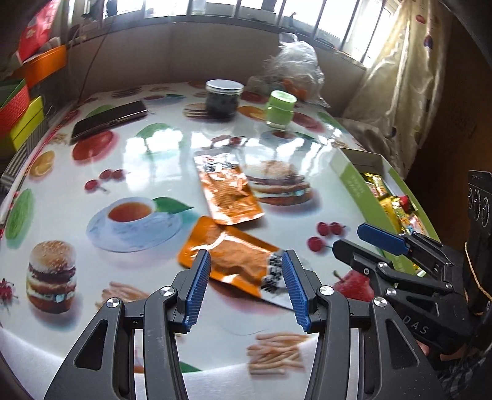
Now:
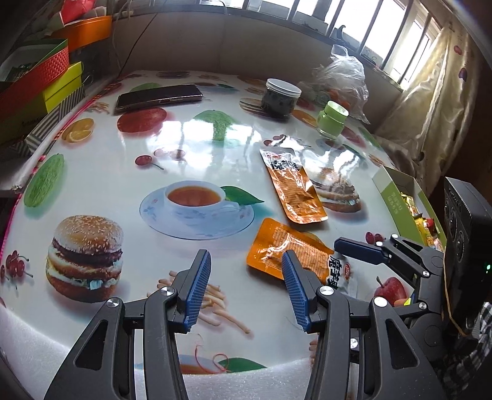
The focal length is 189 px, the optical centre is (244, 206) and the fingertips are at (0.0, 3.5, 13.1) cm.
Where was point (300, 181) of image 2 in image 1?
[233, 180]
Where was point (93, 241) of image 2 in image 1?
[56, 262]
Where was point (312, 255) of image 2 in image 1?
[248, 253]
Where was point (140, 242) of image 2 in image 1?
[88, 258]
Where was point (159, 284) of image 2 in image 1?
[103, 293]
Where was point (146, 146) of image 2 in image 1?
[94, 171]
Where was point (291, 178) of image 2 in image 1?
[223, 179]
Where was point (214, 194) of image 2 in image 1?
[146, 207]
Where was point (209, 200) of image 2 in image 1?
[142, 213]
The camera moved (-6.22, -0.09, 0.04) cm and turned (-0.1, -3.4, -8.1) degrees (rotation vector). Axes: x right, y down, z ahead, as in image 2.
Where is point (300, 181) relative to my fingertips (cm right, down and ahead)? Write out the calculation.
In image 1: (233, 180)
Lens distortion: small
With the camera's turn undone = (233, 180) rotated by (0.1, 3.4, 8.1) degrees = (248, 179)
Shift in x = 248 - 300 = -52 px
Pixels from centre = 248 - 244 = 4 px
Depth = (focal length × move right - pixels from centre × move ahead) / shift = (189 × (-6.22) - 4 × 0.04) / (-52) = (-1175.58 - 0.16) / (-52) = -1175.74 / (-52) = 22.6 cm
Right of the camera ≈ 7.0 cm
Down from the camera ≈ -3.2 cm
From the fingertips = (right, down, depth) - fingertips = (7.0, -3.2, 22.6) - (0.0, 3.5, 13.1) = (7.0, -6.7, 9.5) cm
If I closed now, would that point be between the fingertips? no
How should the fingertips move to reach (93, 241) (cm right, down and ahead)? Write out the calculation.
In image 1: (56, 262)
Lens distortion: too large to triangulate
Depth by eye ≈ 12.8 cm
Right of the camera ≈ -13.6 cm
Down from the camera ≈ 3.2 cm
From the fingertips = (right, down, depth) - fingertips = (-13.6, 3.2, 12.8) - (0.0, 3.5, 13.1) = (-13.6, -0.3, -0.3) cm
If I closed now, would that point be between the fingertips? no
